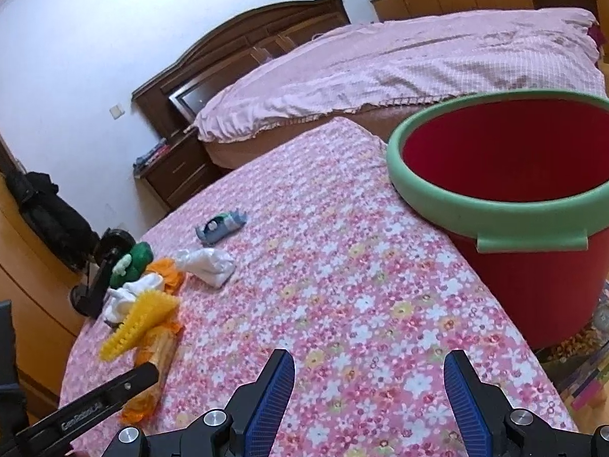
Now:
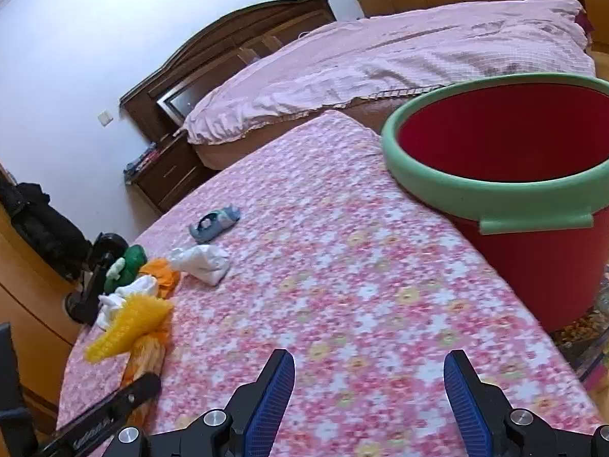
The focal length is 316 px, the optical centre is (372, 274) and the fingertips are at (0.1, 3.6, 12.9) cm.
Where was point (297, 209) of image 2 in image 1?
[301, 217]
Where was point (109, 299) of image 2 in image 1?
[118, 293]
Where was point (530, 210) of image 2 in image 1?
[526, 231]
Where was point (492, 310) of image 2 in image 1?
[482, 328]
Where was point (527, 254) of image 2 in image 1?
[522, 273]
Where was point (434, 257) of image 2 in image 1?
[430, 273]
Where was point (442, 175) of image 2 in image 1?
[442, 192]
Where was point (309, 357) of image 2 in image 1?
[306, 363]
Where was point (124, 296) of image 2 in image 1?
[134, 292]
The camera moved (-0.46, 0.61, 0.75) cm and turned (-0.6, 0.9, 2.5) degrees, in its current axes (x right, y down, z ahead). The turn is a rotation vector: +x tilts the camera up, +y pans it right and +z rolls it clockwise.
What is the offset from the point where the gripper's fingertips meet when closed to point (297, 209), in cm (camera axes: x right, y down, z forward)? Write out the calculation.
Same point in image 1: (301, 217)
Lens distortion: small
With the camera's turn undone = (301, 217) rotated by (0.6, -0.9, -2.5) degrees = (293, 217)
Shift in y = 217 - 209 = 8 px, too small to triangulate
Estimated depth ~ 28.7 cm
Right of the camera ~ -7.1 cm
Down from the camera ~ -6.1 cm
Offset = (right, down, depth) - fingertips = (-7.1, -6.1, 28.7) - (0.1, 3.6, 12.9) = (-7.2, -9.7, 15.8) cm
If I closed now, would that point be between the fingertips? no
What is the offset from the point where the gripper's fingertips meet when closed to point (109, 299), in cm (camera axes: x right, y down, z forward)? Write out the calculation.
Same point in image 1: (118, 293)
Lens distortion: too large to triangulate
Estimated depth ~ 20.7 cm
Right of the camera ~ -23.3 cm
Down from the camera ~ 2.2 cm
Offset = (right, down, depth) - fingertips = (-23.3, 2.2, 20.7) - (0.1, 3.6, 12.9) = (-23.4, -1.4, 7.8) cm
If I closed now, would that point be between the fingertips? no
